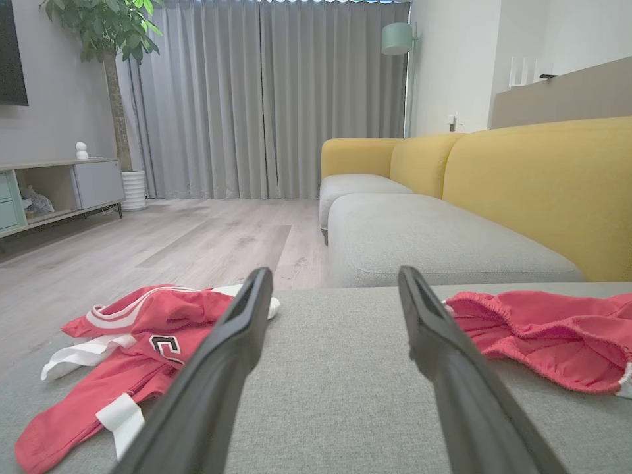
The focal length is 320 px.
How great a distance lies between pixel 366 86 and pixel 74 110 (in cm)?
272.0

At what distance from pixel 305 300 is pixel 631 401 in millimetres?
361

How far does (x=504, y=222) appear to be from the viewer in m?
1.10

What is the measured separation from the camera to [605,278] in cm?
68.9

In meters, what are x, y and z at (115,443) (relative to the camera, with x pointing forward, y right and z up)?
(0.234, -0.149, -0.154)

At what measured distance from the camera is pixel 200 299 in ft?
1.11

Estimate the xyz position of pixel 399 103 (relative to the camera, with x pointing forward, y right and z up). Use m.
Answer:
(3.576, 0.933, 1.478)

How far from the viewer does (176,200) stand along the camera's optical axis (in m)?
3.66

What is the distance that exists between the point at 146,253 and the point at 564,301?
1.99 metres

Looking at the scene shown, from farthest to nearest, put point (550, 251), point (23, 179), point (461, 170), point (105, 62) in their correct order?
point (105, 62), point (23, 179), point (461, 170), point (550, 251)

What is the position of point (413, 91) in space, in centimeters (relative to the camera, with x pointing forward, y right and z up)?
(328.1, 99.2, 148.1)

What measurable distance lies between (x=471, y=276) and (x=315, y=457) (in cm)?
56.1

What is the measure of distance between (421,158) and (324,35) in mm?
2212

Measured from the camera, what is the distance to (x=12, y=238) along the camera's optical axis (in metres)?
2.18

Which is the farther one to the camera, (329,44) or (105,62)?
(329,44)

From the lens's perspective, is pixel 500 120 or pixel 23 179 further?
pixel 23 179

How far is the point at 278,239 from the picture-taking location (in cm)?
214.0

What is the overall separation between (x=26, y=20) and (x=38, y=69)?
31.5 cm

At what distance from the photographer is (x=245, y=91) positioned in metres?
3.54

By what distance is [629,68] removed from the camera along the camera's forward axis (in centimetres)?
94.6

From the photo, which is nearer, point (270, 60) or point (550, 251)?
point (550, 251)

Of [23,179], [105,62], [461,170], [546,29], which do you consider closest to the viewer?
[461,170]

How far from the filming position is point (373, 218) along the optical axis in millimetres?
1062
